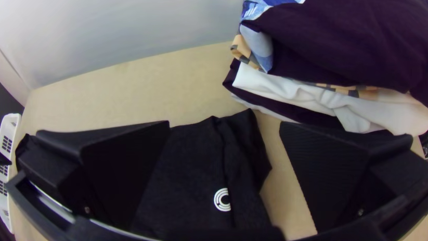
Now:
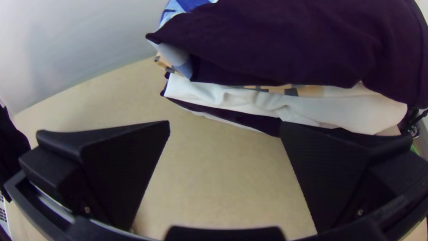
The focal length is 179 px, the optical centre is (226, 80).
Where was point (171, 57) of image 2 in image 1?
[262, 47]
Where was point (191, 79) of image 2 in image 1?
[269, 71]
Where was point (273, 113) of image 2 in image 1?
[332, 111]
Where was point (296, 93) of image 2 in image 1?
[357, 95]
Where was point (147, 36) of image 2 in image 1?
[244, 22]
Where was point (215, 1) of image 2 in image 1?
[301, 2]
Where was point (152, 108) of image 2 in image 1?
[201, 97]
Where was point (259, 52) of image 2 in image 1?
[346, 54]
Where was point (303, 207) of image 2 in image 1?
hidden
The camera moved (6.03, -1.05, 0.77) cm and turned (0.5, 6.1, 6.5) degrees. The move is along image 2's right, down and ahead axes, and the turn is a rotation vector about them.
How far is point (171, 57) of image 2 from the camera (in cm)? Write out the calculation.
Same point in image 1: (262, 47)
Lens distortion: small
Without the rotation = (262, 47) rotated by (-0.5, -6.1, -6.5) degrees = (239, 46)
Parallax in x = 239 − 171 = 68 px
Pixels from centre = 239 − 226 = 13 px
Depth = (focal length × move right − pixels from centre × move ahead) ÷ parallax = (179 × 6.03 − 13 × 0.77) ÷ 68 = (1079.37 − 10.01) ÷ 68 = 1069.36 ÷ 68 = 15.7 cm
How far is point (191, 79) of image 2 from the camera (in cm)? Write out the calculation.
Same point in image 1: (269, 71)
Lens distortion: small
Without the rotation = (269, 71) rotated by (-0.5, -6.1, -6.5) degrees = (248, 69)
Parallax in x = 248 − 191 = 57 px
Pixels from centre = 248 − 226 = 22 px
Depth = (focal length × move right − pixels from centre × move ahead) ÷ parallax = (179 × 6.03 − 22 × 0.77) ÷ 57 = (1079.37 − 16.94) ÷ 57 = 1062.43 ÷ 57 = 18.6 cm
